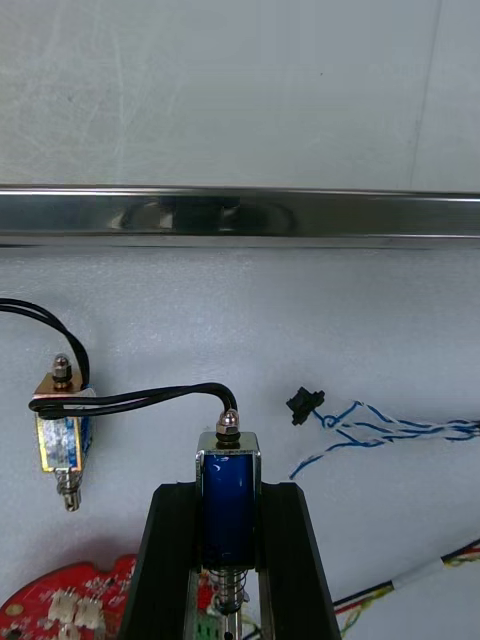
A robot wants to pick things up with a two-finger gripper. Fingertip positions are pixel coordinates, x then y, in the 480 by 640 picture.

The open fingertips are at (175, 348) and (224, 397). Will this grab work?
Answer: Yes

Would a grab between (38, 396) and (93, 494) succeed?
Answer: No

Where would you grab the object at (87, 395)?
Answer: [[24, 338], [139, 434]]

